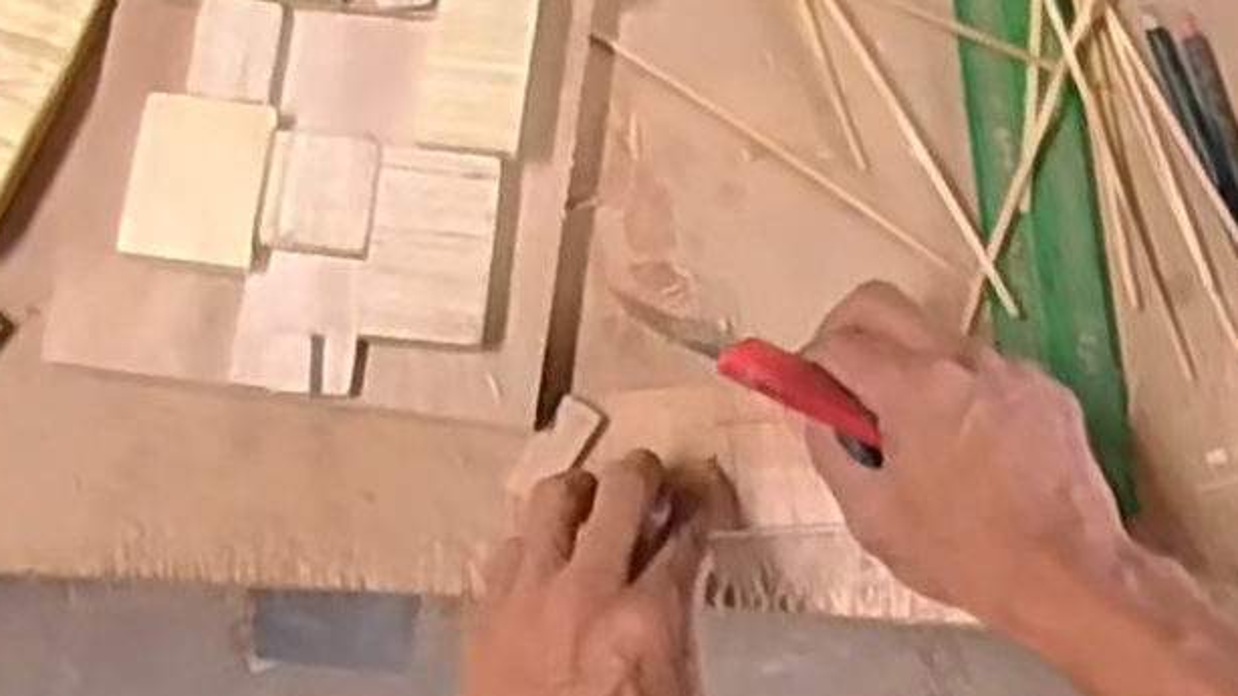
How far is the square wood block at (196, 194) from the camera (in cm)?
57.2
